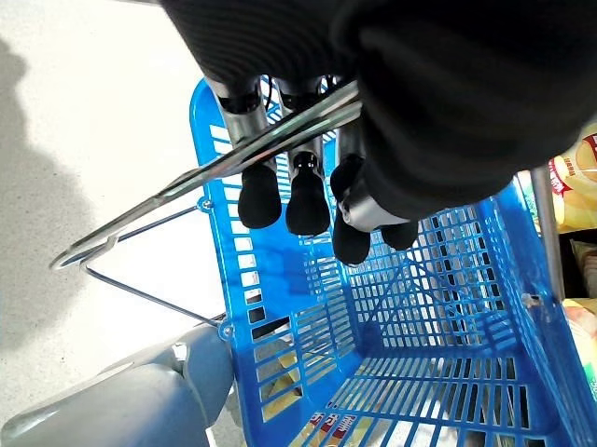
Depth to point 381,406, please. (Unit: centimetres) Reply in plain English.
Point 381,406 appears at a camera distance of 28.9 centimeters.
What's the range from the camera to point 18,223 (centimetres)? Reply in plain English.
The camera sees point 18,223 at a depth of 53.0 centimeters.
What is the distance between the camera and point 405,312 (centimetres)? Reply in plain English.
The camera is separated from point 405,312 by 39.9 centimeters.
